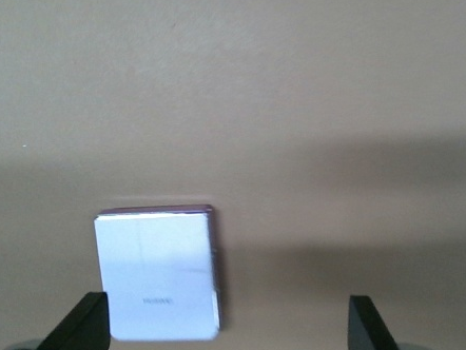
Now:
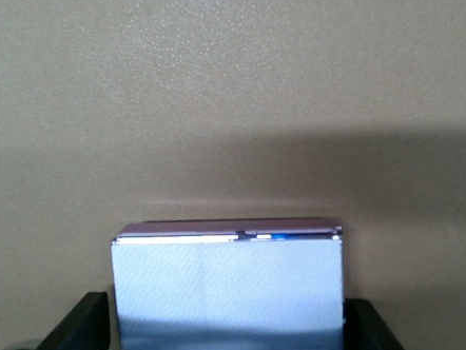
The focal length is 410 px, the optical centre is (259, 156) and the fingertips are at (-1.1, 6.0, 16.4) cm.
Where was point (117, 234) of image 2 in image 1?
[98, 214]
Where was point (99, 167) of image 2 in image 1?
[99, 170]
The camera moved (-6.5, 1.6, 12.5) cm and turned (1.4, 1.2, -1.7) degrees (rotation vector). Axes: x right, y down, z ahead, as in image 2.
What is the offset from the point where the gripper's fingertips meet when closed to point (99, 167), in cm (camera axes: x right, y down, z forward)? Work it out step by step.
Same point in image 1: (99, 170)
Lens distortion: too large to triangulate
Depth by eye: about 14.6 cm
Right of the camera = (x - centre x) * depth / focal length = (99 - 259) * 14.6 / 410 = -5.7 cm
Down from the camera = (y - centre y) * depth / focal length = (167 - 156) * 14.6 / 410 = 0.4 cm
From the fingertips = (right, down, depth) - fingertips = (-5.7, 0.4, 14.6) - (-1.1, 6.0, 16.4) = (-4.6, -5.6, -1.8) cm
Would closing now pinch that exact spot? no
